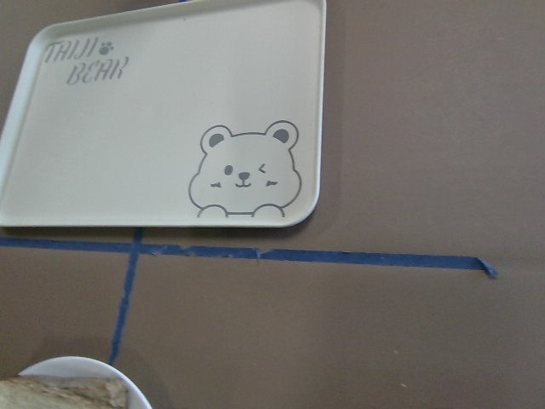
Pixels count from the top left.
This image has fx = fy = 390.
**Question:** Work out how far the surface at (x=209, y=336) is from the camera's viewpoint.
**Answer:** The depth is 14 inches.

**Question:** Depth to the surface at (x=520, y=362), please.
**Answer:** Its depth is about 11 inches.

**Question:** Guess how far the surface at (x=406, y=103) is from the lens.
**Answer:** About 14 inches from the camera.

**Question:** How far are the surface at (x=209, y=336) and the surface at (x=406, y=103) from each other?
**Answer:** They're about 11 inches apart.

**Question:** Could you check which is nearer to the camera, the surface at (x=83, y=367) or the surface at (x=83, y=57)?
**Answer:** The surface at (x=83, y=367) is in front.

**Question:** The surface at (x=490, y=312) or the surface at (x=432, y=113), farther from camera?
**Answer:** the surface at (x=432, y=113)

